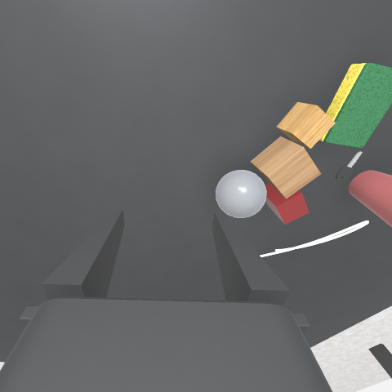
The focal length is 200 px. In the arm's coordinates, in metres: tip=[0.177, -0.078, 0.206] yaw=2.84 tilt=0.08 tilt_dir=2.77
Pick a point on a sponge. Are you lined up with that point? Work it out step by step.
Sponge: pixel (362, 103)
Where the gripper would land: (162, 158)
Error right in the picture ≈ 0.234 m
Error up in the picture ≈ 0.078 m
Picture right, in the arm's axes = (cos(yaw), sin(yaw)) = (cos(2.84), sin(2.84)) = (-0.955, 0.297)
Picture up, in the arm's axes = (-sin(yaw), cos(yaw)) = (-0.297, -0.955)
Move = error right * picture right + error up * picture up = 0.234 * (-0.955, 0.297) + 0.078 * (-0.297, -0.955) = (-0.247, -0.005) m
New position = tip + move = (0.177, -0.078) + (-0.247, -0.005) = (-0.070, -0.083) m
Length of the move = sqrt((-0.247)^2 + (-0.005)^2) = 0.247 m
Lined up (within 0.02 m)? 0.247 >= 0.02, so no
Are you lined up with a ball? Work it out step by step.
Ball: pixel (241, 193)
Where the gripper would land: (162, 158)
Error right in the picture ≈ 0.095 m
Error up in the picture ≈ -0.023 m
Picture right, in the arm's axes = (cos(yaw), sin(yaw)) = (cos(2.84), sin(2.84)) = (-0.955, 0.297)
Picture up, in the arm's axes = (-sin(yaw), cos(yaw)) = (-0.297, -0.955)
Move = error right * picture right + error up * picture up = 0.095 * (-0.955, 0.297) + (-0.023) * (-0.297, -0.955) = (-0.084, 0.050) m
New position = tip + move = (0.177, -0.078) + (-0.084, 0.050) = (0.093, -0.028) m
Length of the move = sqrt((-0.084)^2 + 0.050^2) = 0.098 m
Lined up (within 0.02 m)? 0.098 >= 0.02, so no
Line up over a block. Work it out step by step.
Block: pixel (286, 166)
Where the gripper would land: (162, 158)
Error right in the picture ≈ 0.149 m
Error up in the picture ≈ 0.009 m (measured parallel to the ground, though from here the point appears below the landing spot)
Picture right, in the arm's axes = (cos(yaw), sin(yaw)) = (cos(2.84), sin(2.84)) = (-0.955, 0.297)
Picture up, in the arm's axes = (-sin(yaw), cos(yaw)) = (-0.297, -0.955)
Move = error right * picture right + error up * picture up = 0.149 * (-0.955, 0.297) + 0.009 * (-0.297, -0.955) = (-0.145, 0.036) m
New position = tip + move = (0.177, -0.078) + (-0.145, 0.036) = (0.032, -0.042) m
Length of the move = sqrt((-0.145)^2 + 0.036^2) = 0.149 m
Lined up before moving (within 0.02 m)? 0.149 >= 0.02, so no
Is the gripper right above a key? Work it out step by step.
Key: pixel (347, 169)
Where the gripper would land: (162, 158)
Error right in the picture ≈ 0.283 m
Error up in the picture ≈ -0.015 m
Picture right, in the arm's axes = (cos(yaw), sin(yaw)) = (cos(2.84), sin(2.84)) = (-0.955, 0.297)
Picture up, in the arm's axes = (-sin(yaw), cos(yaw)) = (-0.297, -0.955)
Move = error right * picture right + error up * picture up = 0.283 * (-0.955, 0.297) + (-0.015) * (-0.297, -0.955) = (-0.266, 0.098) m
New position = tip + move = (0.177, -0.078) + (-0.266, 0.098) = (-0.089, 0.020) m
Length of the move = sqrt((-0.266)^2 + 0.098^2) = 0.283 m
Lined up (within 0.02 m)? 0.283 >= 0.02, so no
